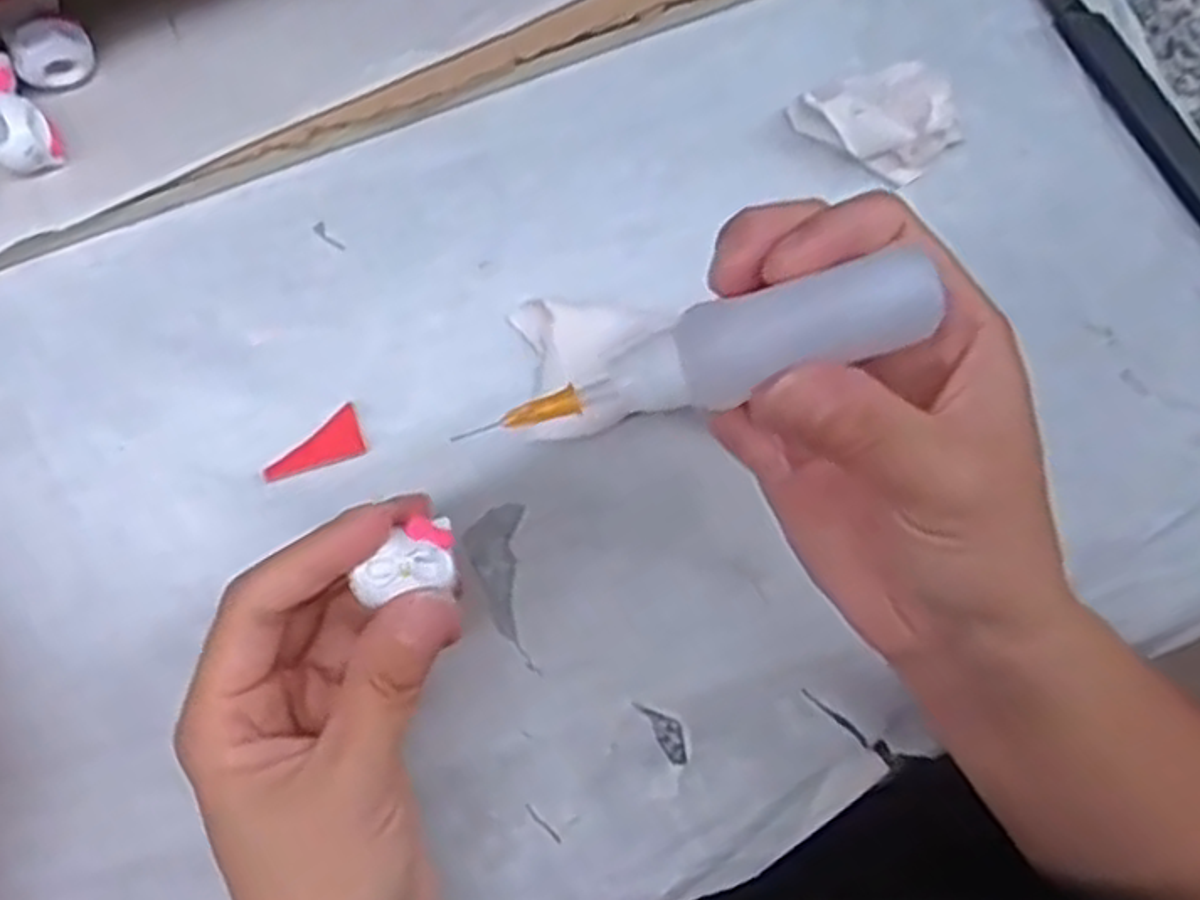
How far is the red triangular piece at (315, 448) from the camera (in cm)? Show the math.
Endpoints: (265, 481), (355, 408)
Physical span ≈ 3.7 cm
Apparent span = sqrt((355 - 265)^2 + (481 - 408)^2) = 116 px
Focal length ≈ 1020 px
Distance = focal length * physical span / apparent span = 1020 * 3.7 / 116 = 32.5 cm
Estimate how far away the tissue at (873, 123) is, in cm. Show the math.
Endpoints: (790, 123), (959, 124)
Physical span ≈ 5.8 cm
Apparent span = sqrt((959 - 790)^2 + (124 - 123)^2) = 169 px
Distance = focal length * physical span / apparent span = 1020 * 5.8 / 169 = 35.0 cm
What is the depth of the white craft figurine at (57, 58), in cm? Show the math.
Endpoints: (8, 51), (95, 51)
Physical span ≈ 2.8 cm
Apparent span = 95 - 8 = 87 px
Distance = focal length * physical span / apparent span = 1020 * 2.8 / 87 = 32.8 cm
